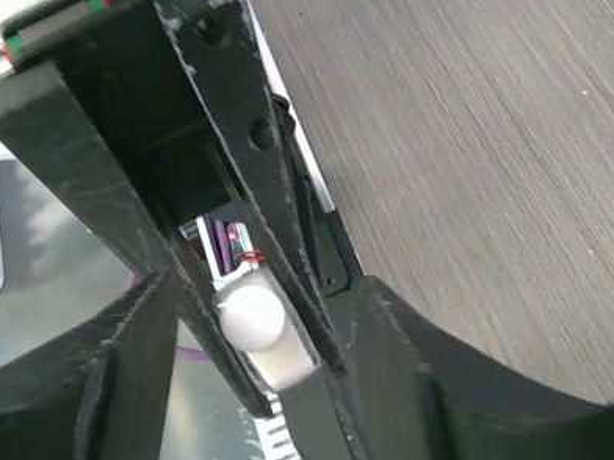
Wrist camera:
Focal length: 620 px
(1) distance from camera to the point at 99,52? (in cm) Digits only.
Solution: 15.7
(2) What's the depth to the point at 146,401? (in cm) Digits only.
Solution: 11.3
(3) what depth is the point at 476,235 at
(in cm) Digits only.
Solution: 48.1
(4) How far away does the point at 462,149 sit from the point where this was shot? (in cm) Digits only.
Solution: 50.4
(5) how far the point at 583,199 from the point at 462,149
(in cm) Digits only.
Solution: 9.8
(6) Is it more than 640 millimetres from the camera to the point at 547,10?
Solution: no
